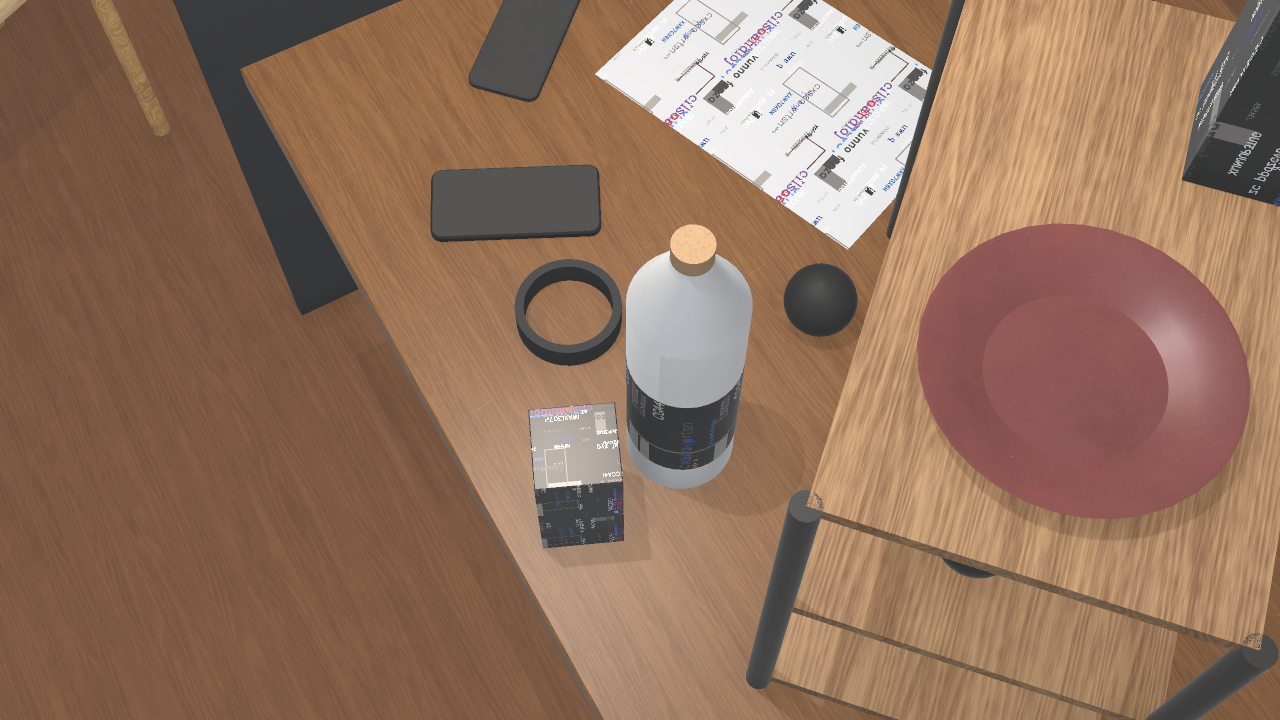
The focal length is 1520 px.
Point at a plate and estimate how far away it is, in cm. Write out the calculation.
Pixel: (1083, 371)
Edge pixels: (931, 295), (1235, 447)
Size in pixels = √((1235 − 931)² + (447 − 295)²) = 340 px
Actual size ≈ 18.8 cm
Distance = focal length × actual size / size in pixels = 1520 × 18.8 / 340 = 84.0 cm
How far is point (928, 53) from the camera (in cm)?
144.1
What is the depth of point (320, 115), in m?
1.405
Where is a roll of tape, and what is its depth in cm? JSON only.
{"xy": [568, 274], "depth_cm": 131.6}
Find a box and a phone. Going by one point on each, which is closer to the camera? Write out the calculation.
Box: pixel (577, 474), depth ≈ 110.8 cm
Phone: pixel (515, 203), depth ≈ 135.2 cm
Comparison: 110.8 < 135.2
Closer to the camera: box
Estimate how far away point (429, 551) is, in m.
2.151
